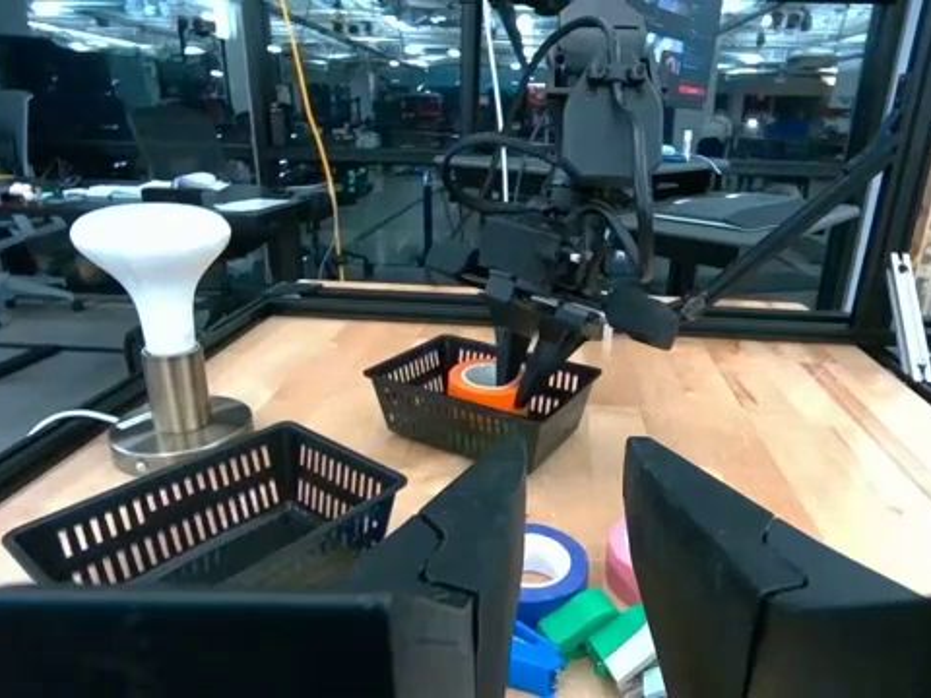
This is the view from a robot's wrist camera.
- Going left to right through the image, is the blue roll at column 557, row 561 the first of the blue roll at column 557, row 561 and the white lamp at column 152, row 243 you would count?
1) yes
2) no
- 2
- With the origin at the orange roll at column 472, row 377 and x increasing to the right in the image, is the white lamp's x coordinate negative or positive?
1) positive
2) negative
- 2
